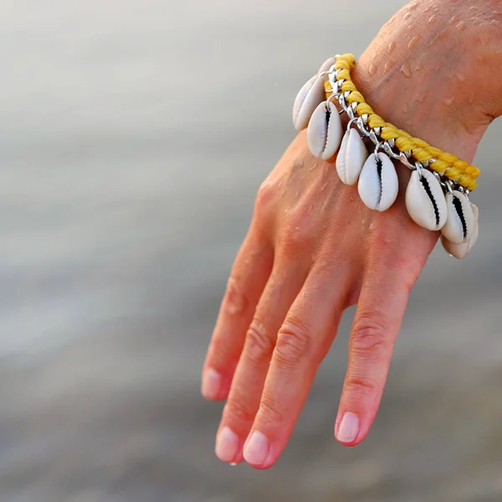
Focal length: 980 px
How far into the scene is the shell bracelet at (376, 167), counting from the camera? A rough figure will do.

Approx. 35 centimetres

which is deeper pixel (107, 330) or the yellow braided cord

Pixel (107, 330)

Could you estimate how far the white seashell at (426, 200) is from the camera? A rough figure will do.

Approx. 34 centimetres

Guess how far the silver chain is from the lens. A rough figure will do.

Approx. 35 centimetres

